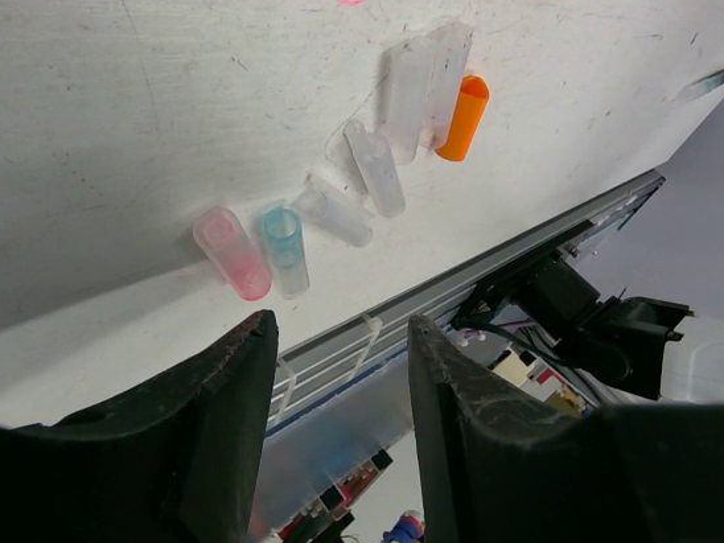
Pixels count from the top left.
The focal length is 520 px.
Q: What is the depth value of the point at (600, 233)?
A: roughly 65.1 cm
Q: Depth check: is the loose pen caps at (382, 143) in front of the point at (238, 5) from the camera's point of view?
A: no
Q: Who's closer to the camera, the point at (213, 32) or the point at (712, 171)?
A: the point at (213, 32)
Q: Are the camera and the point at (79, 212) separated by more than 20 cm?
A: no
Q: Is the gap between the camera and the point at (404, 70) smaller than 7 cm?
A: no
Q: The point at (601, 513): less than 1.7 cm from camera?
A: no
